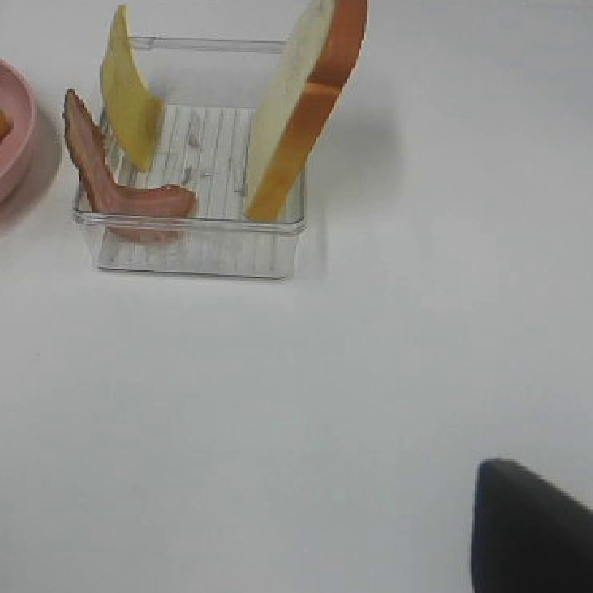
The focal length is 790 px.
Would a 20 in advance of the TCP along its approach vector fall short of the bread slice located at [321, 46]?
No

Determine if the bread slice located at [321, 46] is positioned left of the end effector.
No

